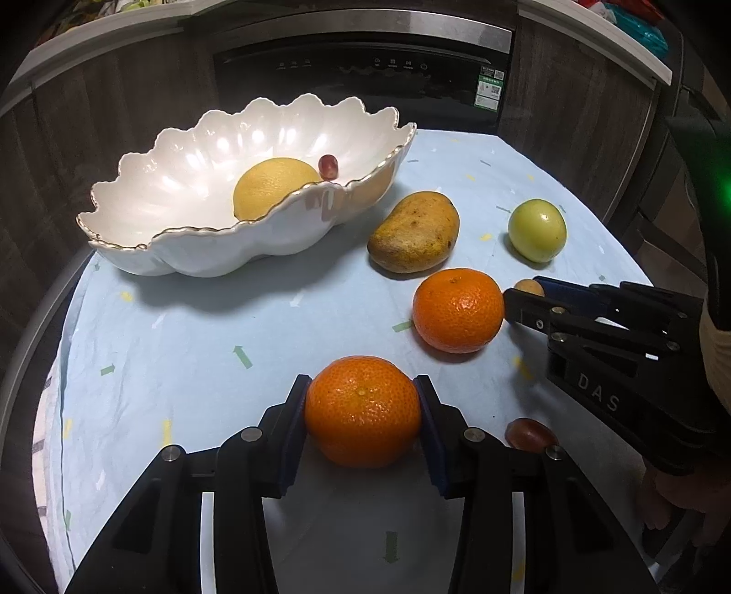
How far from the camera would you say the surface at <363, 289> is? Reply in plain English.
The surface at <363, 289> sits about 168 millimeters away.
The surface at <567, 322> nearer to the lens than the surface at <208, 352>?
yes
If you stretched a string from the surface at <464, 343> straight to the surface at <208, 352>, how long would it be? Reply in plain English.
Approximately 134 millimeters.
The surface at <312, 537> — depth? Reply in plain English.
The depth is 87 millimeters.
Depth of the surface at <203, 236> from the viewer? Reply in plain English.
It's roughly 102 millimeters from the lens.
